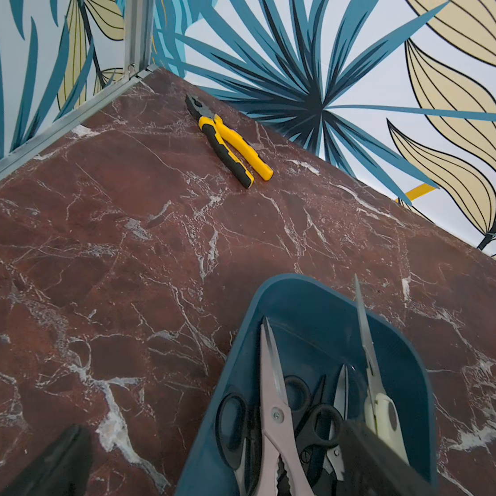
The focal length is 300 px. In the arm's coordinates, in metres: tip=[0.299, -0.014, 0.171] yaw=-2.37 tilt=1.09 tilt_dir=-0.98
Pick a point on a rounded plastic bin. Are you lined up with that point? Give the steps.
Rounded plastic bin: pixel (311, 315)
Spot straight below the gripper: (145, 458)
Error right in the image ≈ 0.140 m
Error up in the image ≈ 0.111 m
Image right, in the arm's axes = (cos(yaw), sin(yaw)) = (cos(-2.37), sin(-2.37)) = (-0.717, -0.697)
Image up, in the arm's axes = (-sin(yaw), cos(yaw)) = (0.697, -0.717)
Move = error right × image right + error up × image up = 0.140 × (-0.717, -0.697) + 0.111 × (0.697, -0.717) = (-0.023, -0.177) m
New position = tip + move = (0.299, -0.014) + (-0.023, -0.177) = (0.276, -0.191) m
Length of the move = √((-0.023)² + (-0.177)²) = 0.178 m
Lined up (within 0.02 m)? 0.178 ≥ 0.02, so no
